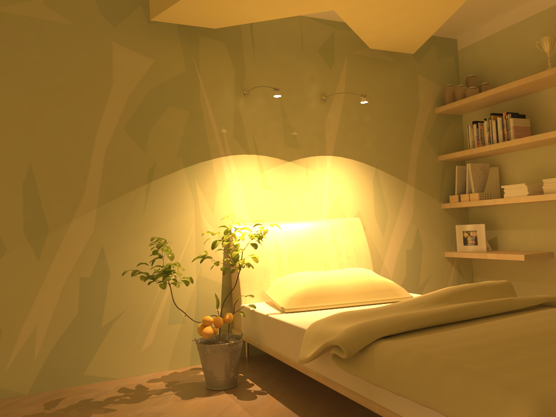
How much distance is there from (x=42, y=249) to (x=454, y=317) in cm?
222

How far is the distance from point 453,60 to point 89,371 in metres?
3.69

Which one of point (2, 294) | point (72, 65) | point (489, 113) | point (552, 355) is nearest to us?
point (552, 355)

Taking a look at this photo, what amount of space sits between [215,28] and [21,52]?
1.15 meters

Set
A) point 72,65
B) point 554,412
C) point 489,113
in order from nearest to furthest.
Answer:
point 554,412 < point 72,65 < point 489,113

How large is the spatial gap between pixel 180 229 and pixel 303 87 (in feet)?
4.51

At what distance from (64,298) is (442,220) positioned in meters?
2.90

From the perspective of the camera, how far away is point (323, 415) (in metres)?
2.16

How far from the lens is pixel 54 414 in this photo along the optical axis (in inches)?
93.0

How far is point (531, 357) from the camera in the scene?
4.74 feet

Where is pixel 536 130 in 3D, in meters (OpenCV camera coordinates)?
(1.89, -0.57, 3.52)

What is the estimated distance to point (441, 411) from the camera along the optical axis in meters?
1.36

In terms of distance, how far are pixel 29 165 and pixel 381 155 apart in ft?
8.10

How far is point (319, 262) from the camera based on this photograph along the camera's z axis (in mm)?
3293

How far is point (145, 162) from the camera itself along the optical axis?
9.91ft

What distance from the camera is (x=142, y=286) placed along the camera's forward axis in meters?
2.97

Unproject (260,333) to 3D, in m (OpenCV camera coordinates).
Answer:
(-0.10, 0.71, 2.71)

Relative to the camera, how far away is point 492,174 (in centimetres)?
376

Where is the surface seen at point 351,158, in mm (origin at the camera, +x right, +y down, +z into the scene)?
(555, -382, 3660)

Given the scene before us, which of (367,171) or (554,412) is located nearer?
(554,412)

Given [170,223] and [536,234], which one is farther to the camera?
[536,234]

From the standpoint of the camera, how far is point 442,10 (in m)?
3.01

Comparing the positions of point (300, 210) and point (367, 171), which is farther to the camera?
point (367, 171)
